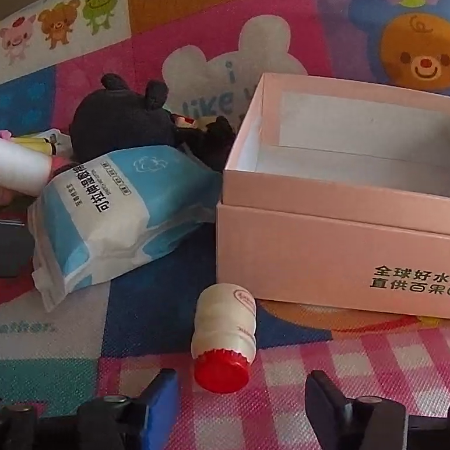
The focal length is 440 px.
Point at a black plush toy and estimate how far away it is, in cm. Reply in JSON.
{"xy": [124, 116], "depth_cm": 26.3}
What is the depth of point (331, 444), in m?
0.098
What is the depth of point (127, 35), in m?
0.407
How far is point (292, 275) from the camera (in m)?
0.204
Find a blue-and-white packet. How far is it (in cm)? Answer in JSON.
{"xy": [118, 215], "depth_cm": 20.6}
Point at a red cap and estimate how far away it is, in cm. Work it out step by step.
Position in the image: (222, 372)
Edge pixels: (193, 371), (249, 371)
Size in the image = 249 - 193 = 56 px
Real size ≈ 2.1 cm
Depth = focal length × real size / size in the image = 440 × 2.1 / 56 = 16.5 cm
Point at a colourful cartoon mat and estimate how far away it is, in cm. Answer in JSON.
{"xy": [351, 361], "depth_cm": 18.7}
